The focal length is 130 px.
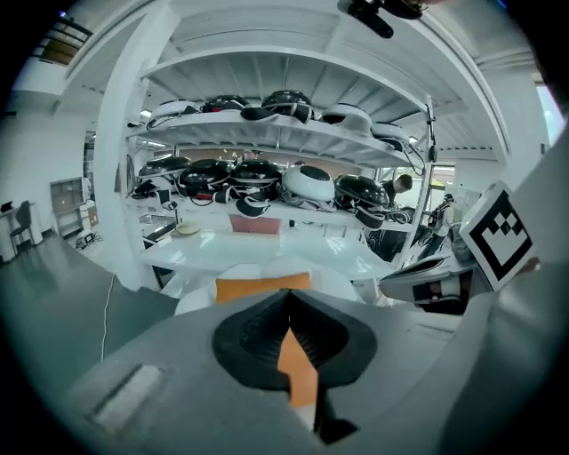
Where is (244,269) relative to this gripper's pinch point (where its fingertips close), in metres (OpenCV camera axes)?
(-0.187, 0.144, 0.449)

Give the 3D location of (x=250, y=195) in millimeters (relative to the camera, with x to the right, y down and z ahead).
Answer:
(-185, -151, 678)

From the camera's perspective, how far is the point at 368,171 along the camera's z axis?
1.19m

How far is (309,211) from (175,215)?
1.31 metres

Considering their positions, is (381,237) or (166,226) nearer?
(166,226)

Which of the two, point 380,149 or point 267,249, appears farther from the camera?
point 267,249

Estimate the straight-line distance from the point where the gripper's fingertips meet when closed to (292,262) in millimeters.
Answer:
515

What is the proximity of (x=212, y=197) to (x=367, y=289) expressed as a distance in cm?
141.0

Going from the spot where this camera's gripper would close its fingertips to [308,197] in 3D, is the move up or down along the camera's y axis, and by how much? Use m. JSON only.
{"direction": "up", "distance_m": 0.182}

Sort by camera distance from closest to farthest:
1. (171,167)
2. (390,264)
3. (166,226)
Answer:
1. (171,167)
2. (390,264)
3. (166,226)

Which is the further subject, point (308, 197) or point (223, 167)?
point (223, 167)

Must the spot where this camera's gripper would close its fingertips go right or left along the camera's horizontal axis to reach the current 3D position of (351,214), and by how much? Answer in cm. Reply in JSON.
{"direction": "right", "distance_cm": 35.1}

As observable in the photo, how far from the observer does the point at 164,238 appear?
941mm

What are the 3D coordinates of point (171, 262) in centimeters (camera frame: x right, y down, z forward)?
(-73.5, 24.3, 69.0)

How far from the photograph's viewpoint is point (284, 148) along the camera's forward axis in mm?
1035

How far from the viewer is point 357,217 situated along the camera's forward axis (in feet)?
2.06

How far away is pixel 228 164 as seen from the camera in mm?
821

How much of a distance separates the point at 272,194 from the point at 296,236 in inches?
24.15

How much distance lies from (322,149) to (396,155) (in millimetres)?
526

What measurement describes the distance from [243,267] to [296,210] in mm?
358

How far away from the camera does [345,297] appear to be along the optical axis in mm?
537

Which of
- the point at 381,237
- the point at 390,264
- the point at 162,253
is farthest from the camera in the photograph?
the point at 381,237

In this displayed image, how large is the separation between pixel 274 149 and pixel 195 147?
704 millimetres

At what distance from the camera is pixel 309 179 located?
628 millimetres

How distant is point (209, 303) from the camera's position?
43.5 cm

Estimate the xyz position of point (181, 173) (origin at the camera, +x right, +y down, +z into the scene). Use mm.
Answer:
(-614, -302, 648)

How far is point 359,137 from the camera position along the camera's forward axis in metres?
0.51
